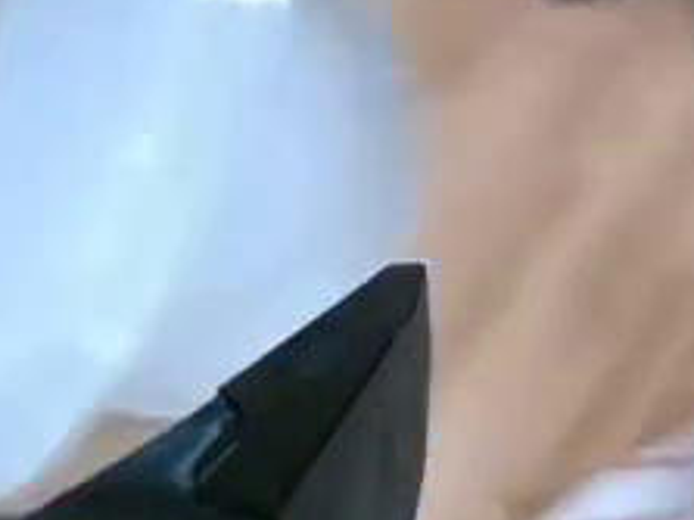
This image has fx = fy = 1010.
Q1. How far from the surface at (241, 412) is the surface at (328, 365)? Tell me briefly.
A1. Roughly 1 centimeter in a straight line.

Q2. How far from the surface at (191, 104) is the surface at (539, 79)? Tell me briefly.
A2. Roughly 19 centimeters in a straight line.

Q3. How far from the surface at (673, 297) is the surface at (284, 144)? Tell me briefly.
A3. Roughly 27 centimeters in a straight line.

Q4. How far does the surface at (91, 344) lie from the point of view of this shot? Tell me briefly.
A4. Depth: 40 centimeters.

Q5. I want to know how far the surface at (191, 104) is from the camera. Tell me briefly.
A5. 41 centimeters, roughly.

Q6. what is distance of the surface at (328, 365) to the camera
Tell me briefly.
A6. Maybe 8 centimeters.

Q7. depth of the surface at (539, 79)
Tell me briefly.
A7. Its depth is about 51 centimeters.

